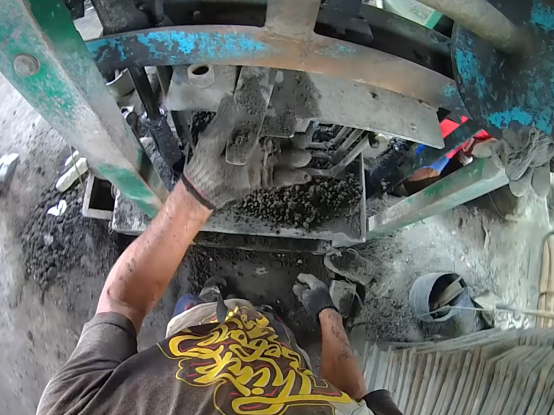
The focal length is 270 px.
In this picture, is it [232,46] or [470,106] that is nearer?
[470,106]

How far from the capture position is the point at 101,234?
1261 mm

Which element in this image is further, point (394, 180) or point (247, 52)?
point (394, 180)

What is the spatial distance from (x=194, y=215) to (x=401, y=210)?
529 mm

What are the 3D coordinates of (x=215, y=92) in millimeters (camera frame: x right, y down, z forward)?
(-86, -169, 357)

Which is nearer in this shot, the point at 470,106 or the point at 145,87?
the point at 470,106

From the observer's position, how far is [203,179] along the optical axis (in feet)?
1.129

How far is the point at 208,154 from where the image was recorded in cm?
32.7

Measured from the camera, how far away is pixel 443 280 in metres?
1.244

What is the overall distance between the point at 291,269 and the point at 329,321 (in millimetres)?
863

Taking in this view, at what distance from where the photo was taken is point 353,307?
1.340 meters

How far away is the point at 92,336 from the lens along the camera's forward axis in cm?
22.9

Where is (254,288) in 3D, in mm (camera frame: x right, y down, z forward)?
(-113, 429, 1363)

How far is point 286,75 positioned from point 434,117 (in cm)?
29.1

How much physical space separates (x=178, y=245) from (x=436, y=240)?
170.5 centimetres

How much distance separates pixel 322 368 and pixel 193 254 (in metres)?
1.010

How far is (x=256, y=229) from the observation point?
76.5cm

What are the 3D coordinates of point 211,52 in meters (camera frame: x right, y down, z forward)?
(-0.085, -0.217, 0.318)

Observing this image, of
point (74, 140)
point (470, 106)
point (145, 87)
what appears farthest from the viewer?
point (145, 87)

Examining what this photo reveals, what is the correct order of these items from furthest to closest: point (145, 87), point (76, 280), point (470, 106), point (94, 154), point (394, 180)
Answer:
point (76, 280), point (394, 180), point (145, 87), point (94, 154), point (470, 106)

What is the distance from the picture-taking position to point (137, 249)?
336mm

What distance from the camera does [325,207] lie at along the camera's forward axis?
82.9 centimetres

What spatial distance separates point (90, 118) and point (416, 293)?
1.553 meters
